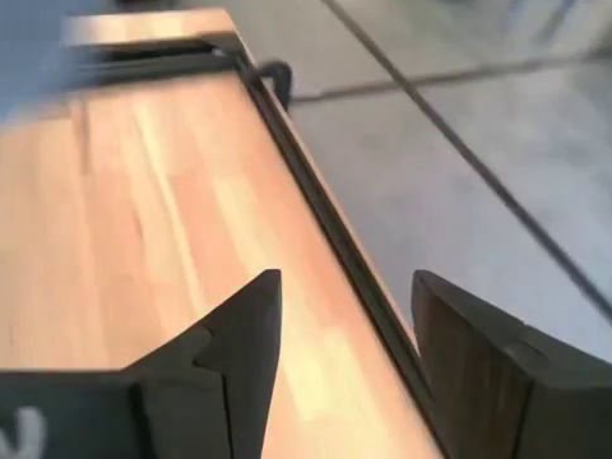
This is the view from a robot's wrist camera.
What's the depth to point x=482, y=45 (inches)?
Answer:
108.3
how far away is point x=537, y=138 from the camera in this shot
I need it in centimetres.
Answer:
219.8
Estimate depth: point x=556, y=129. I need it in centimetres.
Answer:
227.6
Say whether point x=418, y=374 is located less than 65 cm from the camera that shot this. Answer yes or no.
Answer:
yes
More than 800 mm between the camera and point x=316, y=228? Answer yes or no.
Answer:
no
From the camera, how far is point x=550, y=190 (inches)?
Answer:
76.8
